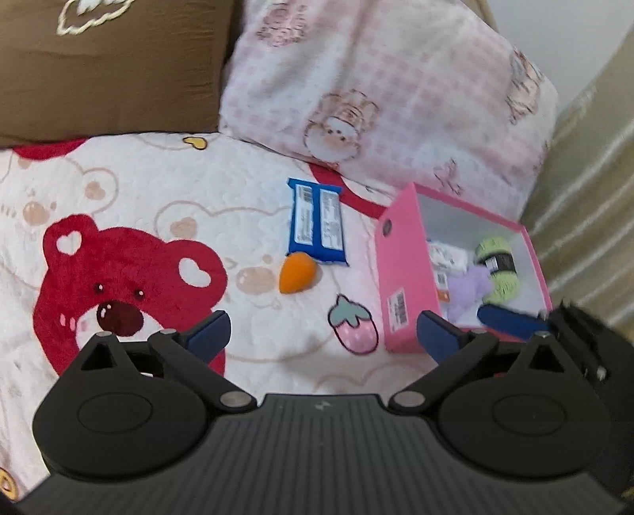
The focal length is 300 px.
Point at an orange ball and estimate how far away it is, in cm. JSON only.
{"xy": [298, 272], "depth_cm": 33.4}
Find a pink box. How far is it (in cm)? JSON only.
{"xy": [432, 222], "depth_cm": 44.9}
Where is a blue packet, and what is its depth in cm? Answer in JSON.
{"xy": [316, 220], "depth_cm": 39.0}
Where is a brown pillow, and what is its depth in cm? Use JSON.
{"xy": [106, 70], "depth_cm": 26.5}
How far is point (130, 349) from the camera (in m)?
0.076
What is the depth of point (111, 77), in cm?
27.5
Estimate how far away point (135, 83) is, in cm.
29.8
